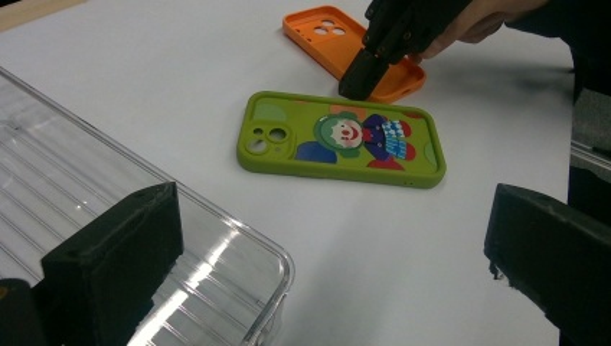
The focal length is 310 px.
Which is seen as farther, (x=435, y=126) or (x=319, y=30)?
(x=319, y=30)

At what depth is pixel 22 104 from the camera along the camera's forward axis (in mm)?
242

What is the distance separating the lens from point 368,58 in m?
0.248

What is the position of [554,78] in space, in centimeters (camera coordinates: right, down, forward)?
(27.2, -10.2, 33.6)

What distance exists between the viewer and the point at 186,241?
7.26 inches

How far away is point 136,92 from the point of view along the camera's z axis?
26.1 cm

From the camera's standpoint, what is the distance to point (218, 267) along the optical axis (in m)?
0.177

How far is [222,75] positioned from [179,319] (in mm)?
207

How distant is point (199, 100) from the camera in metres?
0.262

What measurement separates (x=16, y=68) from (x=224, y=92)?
7.04 inches

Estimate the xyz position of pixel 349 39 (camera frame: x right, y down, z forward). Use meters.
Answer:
(0.049, -0.143, 0.336)

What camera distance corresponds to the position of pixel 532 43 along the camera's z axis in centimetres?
38.0

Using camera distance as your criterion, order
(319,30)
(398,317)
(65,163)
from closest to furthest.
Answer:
(398,317), (65,163), (319,30)

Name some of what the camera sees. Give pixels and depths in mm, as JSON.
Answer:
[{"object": "orange phone case", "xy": [345, 39], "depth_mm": 335}]

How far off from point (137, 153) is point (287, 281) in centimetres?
14.2

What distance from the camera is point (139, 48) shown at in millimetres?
300

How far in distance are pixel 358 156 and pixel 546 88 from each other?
0.248 meters

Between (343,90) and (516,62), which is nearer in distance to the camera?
(343,90)
